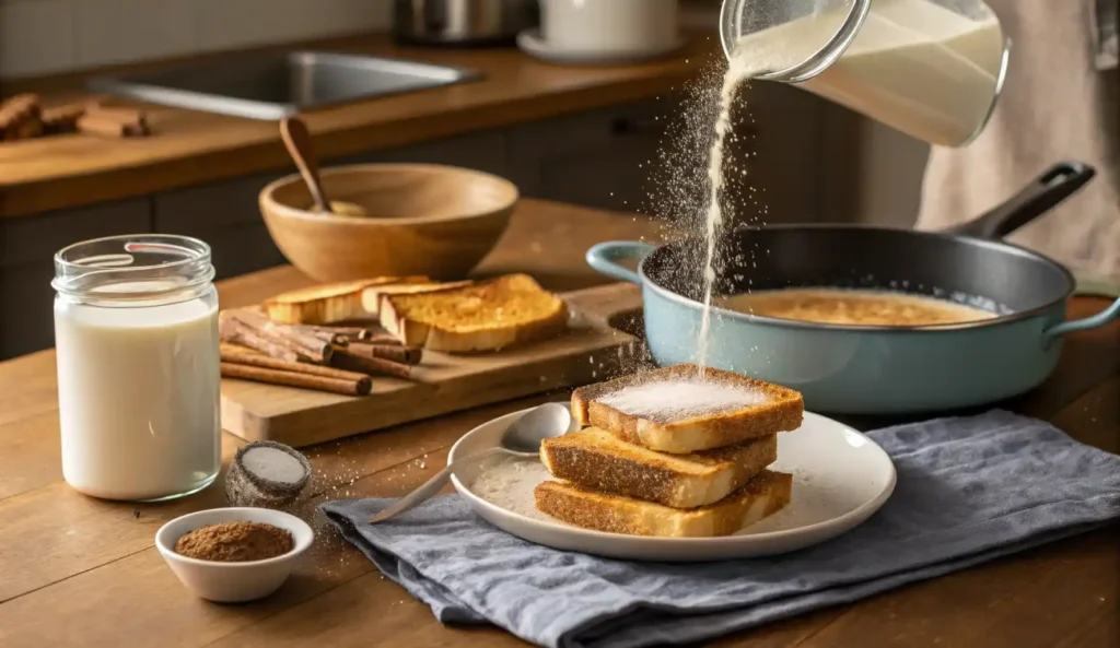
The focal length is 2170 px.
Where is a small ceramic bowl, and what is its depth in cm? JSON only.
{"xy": [232, 573], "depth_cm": 109.2}
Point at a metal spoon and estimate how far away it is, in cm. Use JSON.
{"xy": [511, 446], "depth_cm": 126.3}
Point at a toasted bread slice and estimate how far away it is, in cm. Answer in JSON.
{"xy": [665, 517], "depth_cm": 113.8}
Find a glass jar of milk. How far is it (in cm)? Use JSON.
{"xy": [137, 366], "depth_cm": 121.2}
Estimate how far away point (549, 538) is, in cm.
114.8
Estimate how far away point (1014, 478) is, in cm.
126.2
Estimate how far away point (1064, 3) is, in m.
2.006
